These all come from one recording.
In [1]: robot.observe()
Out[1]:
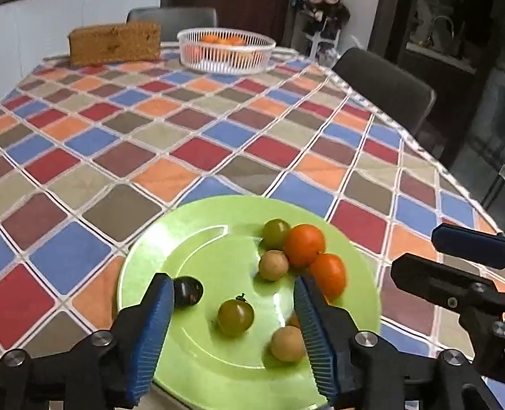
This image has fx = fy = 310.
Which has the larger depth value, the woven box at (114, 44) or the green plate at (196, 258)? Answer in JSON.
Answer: {"value": "woven box"}
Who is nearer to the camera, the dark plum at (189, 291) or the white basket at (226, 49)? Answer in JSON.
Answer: {"value": "dark plum"}
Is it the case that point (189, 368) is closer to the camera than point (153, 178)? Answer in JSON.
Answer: {"value": true}
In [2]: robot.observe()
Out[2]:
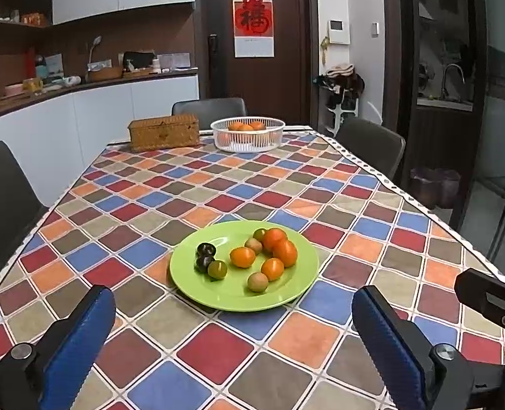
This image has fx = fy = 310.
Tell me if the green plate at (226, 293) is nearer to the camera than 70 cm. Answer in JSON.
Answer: {"value": true}
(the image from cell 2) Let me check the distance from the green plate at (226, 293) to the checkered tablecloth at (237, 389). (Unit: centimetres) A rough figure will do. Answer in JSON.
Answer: {"value_cm": 15}
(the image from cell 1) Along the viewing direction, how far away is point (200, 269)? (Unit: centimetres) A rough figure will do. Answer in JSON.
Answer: {"value_cm": 27}
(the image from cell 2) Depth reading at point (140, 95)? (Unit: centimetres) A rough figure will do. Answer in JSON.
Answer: {"value_cm": 192}
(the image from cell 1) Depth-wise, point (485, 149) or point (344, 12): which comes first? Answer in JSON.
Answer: {"value": "point (485, 149)"}
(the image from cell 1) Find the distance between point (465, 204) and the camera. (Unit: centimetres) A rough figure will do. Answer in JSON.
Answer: {"value_cm": 43}
